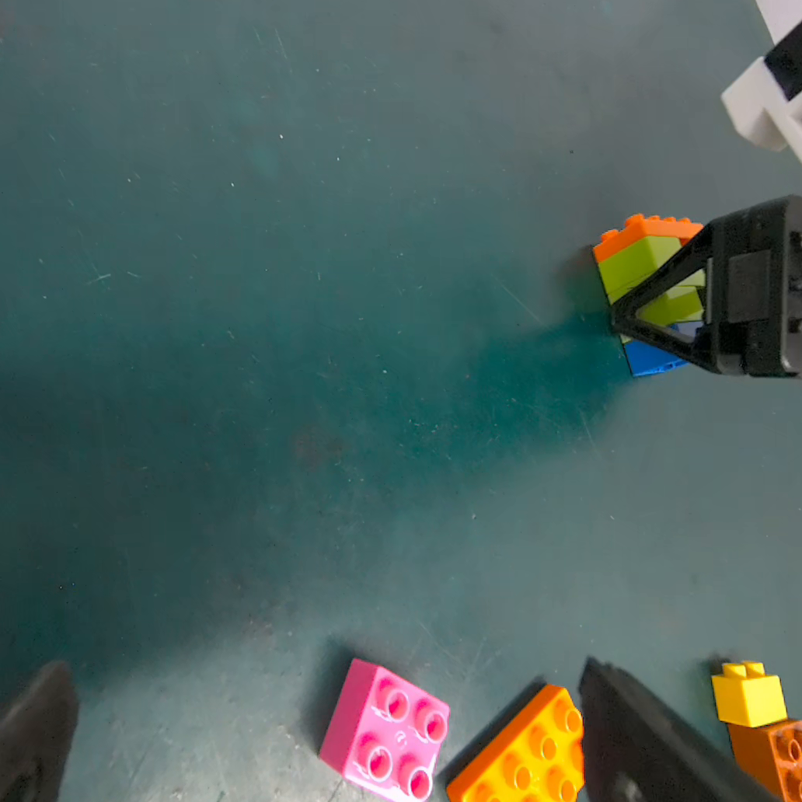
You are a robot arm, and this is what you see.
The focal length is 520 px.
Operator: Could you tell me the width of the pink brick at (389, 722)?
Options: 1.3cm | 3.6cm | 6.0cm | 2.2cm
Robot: 3.6cm
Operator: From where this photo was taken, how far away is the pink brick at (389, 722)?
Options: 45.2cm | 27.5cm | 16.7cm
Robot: 16.7cm
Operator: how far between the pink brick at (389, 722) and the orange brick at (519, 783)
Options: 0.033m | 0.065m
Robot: 0.065m
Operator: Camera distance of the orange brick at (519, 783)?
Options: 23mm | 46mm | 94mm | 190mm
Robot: 190mm
